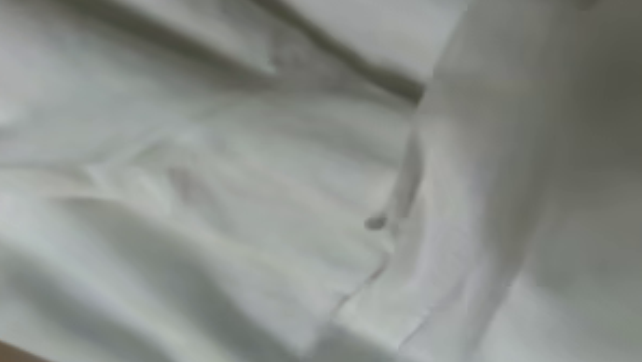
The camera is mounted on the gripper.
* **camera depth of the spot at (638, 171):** 19.8 cm
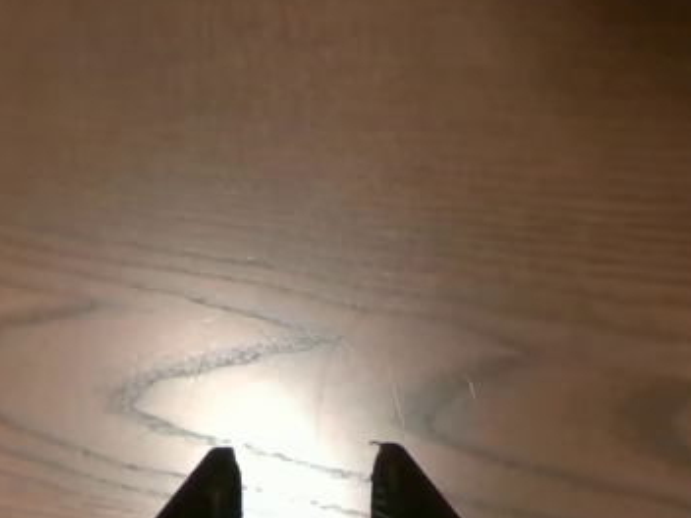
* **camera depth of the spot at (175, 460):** 29.9 cm
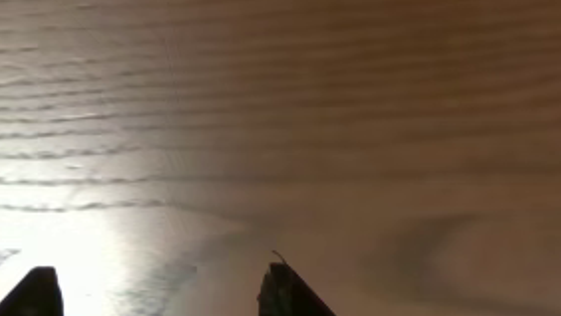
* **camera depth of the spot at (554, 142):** 24.8 cm
